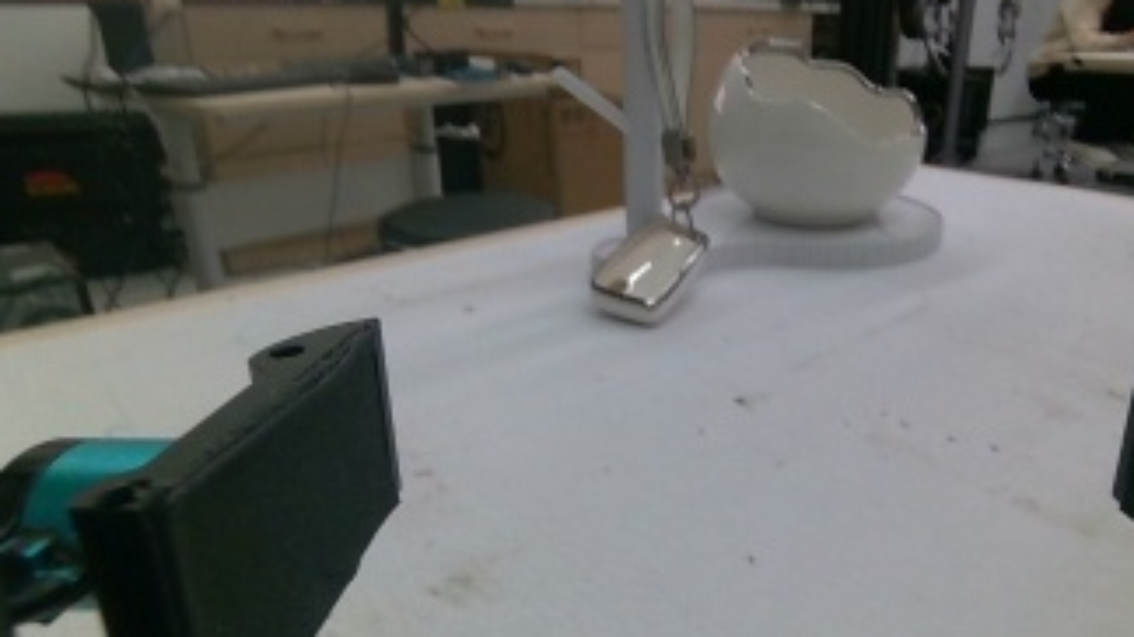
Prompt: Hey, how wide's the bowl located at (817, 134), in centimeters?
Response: 12.4

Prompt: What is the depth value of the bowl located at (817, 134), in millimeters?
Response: 426

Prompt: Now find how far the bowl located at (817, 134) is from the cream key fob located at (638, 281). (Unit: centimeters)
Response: 14.2

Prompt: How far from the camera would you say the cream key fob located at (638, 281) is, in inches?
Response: 14.4

